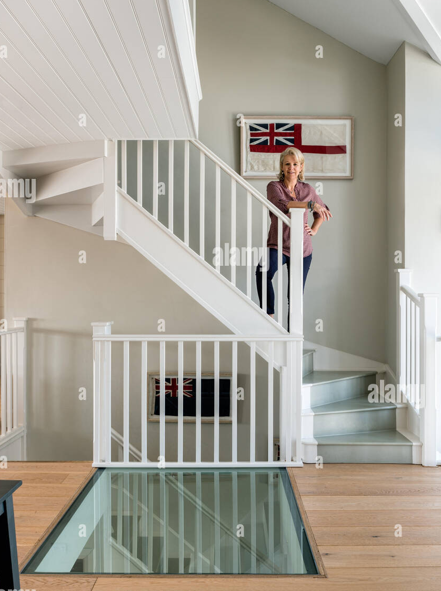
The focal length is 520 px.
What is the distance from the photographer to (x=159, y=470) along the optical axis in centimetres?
332

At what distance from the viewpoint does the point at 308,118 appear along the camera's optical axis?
457 cm

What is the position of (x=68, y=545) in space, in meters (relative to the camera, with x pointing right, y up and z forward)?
(-0.68, -1.13, 2.42)

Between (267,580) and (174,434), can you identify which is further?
(174,434)

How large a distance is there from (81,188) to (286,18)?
2.46 m

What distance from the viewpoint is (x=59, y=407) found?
487 centimetres

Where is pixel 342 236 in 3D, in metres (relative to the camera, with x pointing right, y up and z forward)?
(1.09, 0.53, 4.64)

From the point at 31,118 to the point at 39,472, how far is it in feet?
7.20

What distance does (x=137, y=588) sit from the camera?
2084 millimetres

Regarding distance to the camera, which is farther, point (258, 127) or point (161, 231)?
point (258, 127)

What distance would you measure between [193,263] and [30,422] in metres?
2.46

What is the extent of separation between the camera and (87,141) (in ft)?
11.9

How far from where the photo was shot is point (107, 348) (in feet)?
11.1

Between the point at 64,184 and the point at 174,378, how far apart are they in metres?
1.93

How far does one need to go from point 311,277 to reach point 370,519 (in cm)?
242

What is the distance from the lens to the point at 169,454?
476cm

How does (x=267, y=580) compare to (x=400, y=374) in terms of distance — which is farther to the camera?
(x=400, y=374)

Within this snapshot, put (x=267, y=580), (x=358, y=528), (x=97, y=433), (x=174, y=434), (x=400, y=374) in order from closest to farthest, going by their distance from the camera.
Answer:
(x=267, y=580) → (x=358, y=528) → (x=97, y=433) → (x=400, y=374) → (x=174, y=434)

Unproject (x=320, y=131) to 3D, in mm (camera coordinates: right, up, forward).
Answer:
(889, 1451, 4577)

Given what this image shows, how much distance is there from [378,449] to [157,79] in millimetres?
2624

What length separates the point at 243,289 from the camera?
4.67m

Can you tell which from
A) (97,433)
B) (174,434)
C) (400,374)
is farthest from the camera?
(174,434)

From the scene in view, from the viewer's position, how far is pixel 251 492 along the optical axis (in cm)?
296
